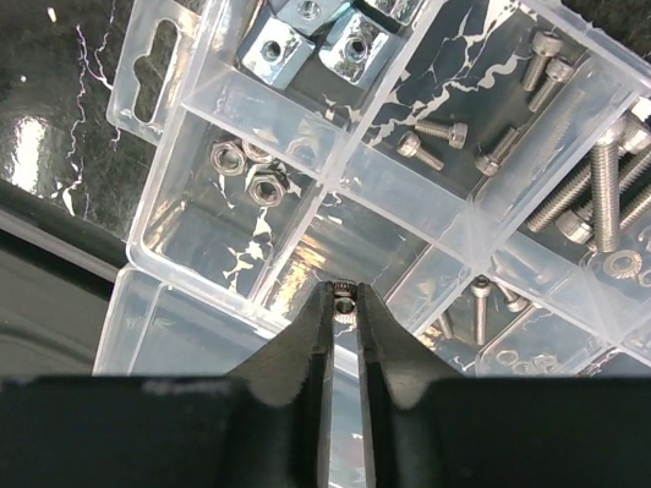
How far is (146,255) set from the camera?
0.170 m

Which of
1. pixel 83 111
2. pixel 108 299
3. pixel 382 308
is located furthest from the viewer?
pixel 108 299

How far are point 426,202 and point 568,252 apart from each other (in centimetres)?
6.0

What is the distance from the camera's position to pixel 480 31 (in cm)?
14.0

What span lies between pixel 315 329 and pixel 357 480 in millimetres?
215

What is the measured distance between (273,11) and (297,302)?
0.120 meters

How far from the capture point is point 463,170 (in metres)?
0.164

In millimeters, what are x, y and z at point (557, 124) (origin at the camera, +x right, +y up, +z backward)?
(71, 37, -141)

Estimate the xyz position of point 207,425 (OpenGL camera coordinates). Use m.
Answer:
(-0.009, -0.014, -0.037)

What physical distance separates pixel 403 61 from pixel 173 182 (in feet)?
0.306

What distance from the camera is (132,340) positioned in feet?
0.742

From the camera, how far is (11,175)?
8.20 inches

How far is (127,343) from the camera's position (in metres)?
0.227

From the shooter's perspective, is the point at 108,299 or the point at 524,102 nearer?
the point at 524,102

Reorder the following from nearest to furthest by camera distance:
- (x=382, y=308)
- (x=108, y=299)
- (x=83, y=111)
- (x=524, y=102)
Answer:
(x=382, y=308)
(x=524, y=102)
(x=83, y=111)
(x=108, y=299)

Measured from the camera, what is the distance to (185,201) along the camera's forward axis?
194 millimetres

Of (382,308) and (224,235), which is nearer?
(382,308)

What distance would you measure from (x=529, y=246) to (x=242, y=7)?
124 millimetres

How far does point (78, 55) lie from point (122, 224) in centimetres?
7.1

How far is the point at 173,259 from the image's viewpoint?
0.177 m

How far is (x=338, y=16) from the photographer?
141mm

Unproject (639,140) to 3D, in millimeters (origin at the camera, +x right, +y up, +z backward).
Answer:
(94, 31, -137)

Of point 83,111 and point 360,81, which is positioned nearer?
point 360,81
